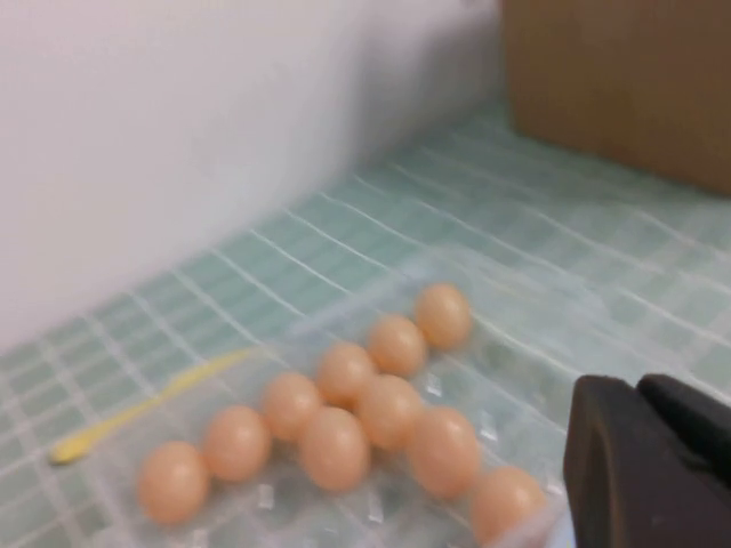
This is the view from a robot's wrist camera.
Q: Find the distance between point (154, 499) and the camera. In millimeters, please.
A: about 447 mm
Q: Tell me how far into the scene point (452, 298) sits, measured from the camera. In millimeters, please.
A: about 547 mm
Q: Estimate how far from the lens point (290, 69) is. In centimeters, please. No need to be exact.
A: about 76 cm
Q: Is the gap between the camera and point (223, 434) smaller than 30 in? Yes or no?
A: yes
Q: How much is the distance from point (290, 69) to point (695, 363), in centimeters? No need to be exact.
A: about 51 cm
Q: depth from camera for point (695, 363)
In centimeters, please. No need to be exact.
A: about 49 cm
